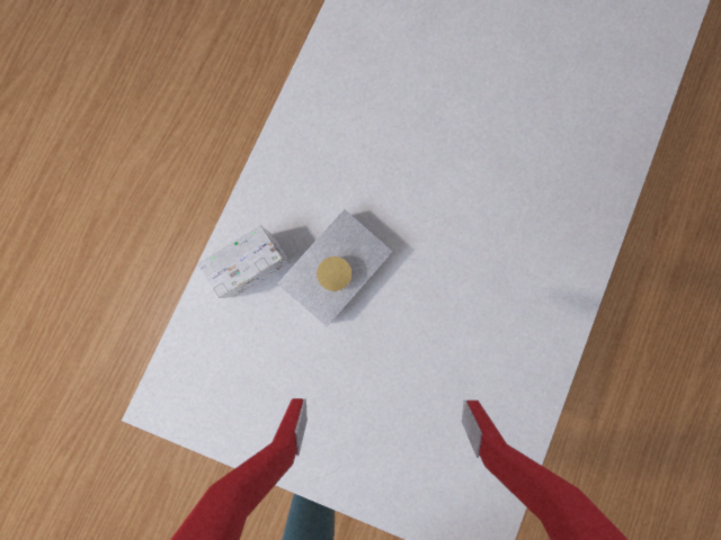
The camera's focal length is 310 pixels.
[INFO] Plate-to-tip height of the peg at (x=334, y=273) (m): 0.023 m
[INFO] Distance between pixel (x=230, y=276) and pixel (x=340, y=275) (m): 0.134 m
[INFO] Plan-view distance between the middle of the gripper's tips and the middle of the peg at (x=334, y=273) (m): 0.078 m
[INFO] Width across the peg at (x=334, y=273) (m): 0.043 m
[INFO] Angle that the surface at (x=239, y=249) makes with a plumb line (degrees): 90 degrees
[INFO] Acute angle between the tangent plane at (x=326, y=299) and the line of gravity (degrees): 90 degrees
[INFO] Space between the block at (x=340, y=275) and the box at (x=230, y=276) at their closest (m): 0.012 m
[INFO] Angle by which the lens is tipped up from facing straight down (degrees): 5 degrees
